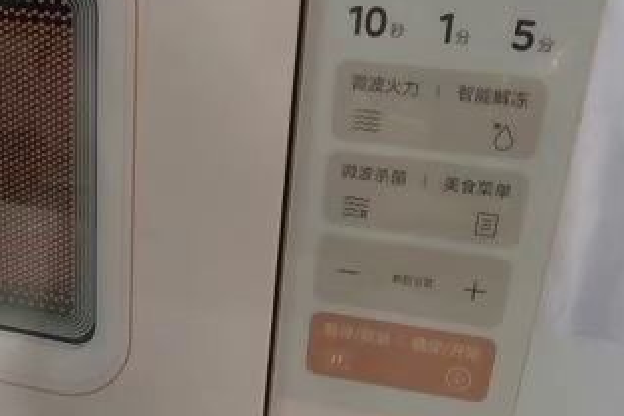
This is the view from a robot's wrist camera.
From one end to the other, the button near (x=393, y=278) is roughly 0.057 meters.
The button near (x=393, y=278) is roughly 0.021 meters across.
